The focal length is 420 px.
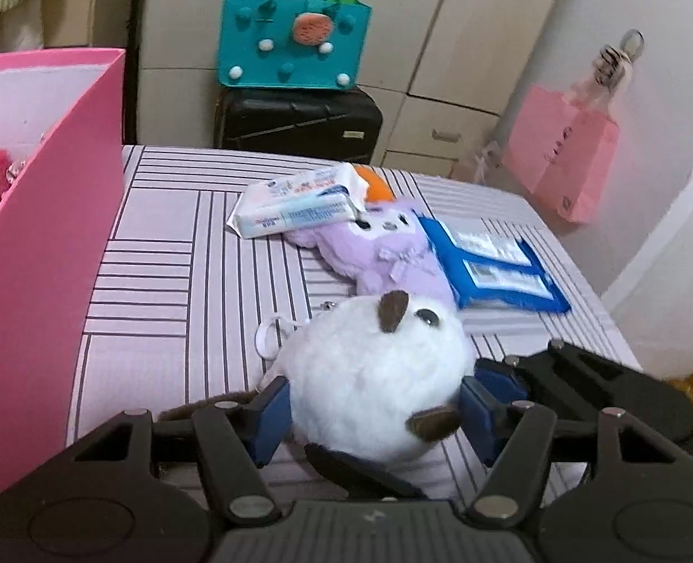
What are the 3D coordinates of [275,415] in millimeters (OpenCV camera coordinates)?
(-22, 41, 123)

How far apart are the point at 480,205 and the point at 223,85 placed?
2.003ft

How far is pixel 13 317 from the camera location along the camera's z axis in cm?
10.6

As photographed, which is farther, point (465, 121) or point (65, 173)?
point (465, 121)

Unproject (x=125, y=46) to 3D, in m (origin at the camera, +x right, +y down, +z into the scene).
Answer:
(-0.659, -0.688, 0.958)

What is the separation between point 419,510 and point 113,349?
0.189 metres

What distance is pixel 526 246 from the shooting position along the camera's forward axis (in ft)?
1.134

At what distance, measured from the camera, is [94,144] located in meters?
0.182

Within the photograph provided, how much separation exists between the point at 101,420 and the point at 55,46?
43.99 inches

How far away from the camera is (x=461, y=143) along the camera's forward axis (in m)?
1.232

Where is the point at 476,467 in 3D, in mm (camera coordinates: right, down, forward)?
(68, 98, 197)

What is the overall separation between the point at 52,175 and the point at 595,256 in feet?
3.310

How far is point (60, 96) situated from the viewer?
0.204 metres

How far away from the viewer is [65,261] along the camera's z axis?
6.31 inches

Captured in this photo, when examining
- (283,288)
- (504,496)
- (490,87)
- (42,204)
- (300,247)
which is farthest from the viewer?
(490,87)

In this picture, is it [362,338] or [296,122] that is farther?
[296,122]

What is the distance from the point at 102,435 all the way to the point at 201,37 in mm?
974

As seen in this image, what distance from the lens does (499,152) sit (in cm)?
116.6

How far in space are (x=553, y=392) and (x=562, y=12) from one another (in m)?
1.244

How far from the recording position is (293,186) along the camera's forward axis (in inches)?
10.59

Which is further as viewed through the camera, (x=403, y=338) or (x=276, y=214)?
(x=276, y=214)

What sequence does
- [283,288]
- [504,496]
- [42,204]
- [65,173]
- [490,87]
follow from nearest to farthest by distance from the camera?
[504,496]
[42,204]
[65,173]
[283,288]
[490,87]

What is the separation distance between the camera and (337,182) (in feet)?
0.843
